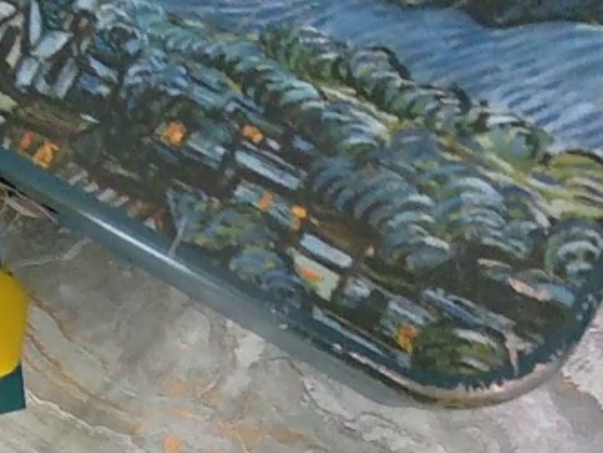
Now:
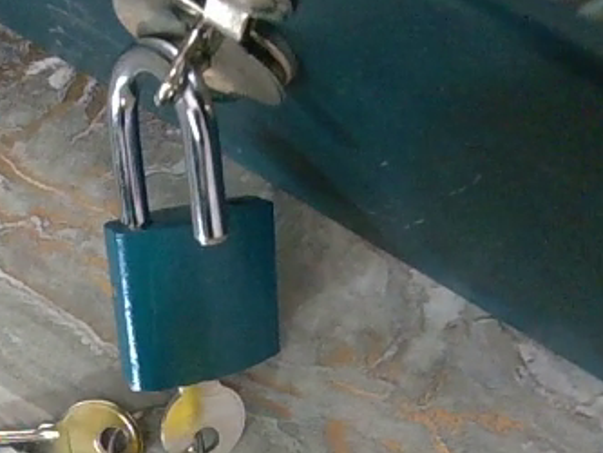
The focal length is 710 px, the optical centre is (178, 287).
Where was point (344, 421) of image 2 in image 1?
[178, 436]
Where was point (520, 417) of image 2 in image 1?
[303, 431]
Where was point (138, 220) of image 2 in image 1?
moved
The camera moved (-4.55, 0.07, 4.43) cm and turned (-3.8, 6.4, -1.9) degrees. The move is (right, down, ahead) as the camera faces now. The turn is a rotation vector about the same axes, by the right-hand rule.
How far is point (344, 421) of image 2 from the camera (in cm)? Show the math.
Same point in image 1: (178, 436)
Lens distortion: small
Corrected for the turn = (178, 436) rotated by (3.8, -6.4, 1.9) degrees = (95, 387)
Parallax in x = 95 - 344 = -249 px
Pixels from centre = 95 - 178 = -83 px
Depth = (focal length × move right - pixels from centre × move ahead) / parallax = (710 × (-4.55) - (-83) × 4.43) / (-249) = (-3230.5 - (-367.69)) / (-249) = -2862.81 / (-249) = 11.5 cm
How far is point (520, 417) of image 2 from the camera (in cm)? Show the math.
Same point in image 1: (303, 431)
Lens distortion: small
Corrected for the turn = (303, 431) rotated by (3.8, -6.4, 1.9) degrees = (218, 384)
Parallax in x = 218 - 520 = -302 px
Pixels from centre = 218 - 178 = 40 px
Depth = (focal length × move right - pixels from centre × move ahead) / parallax = (710 × (-4.55) - 40 × 4.43) / (-302) = (-3230.5 - 177.2) / (-302) = -3407.7 / (-302) = 11.3 cm
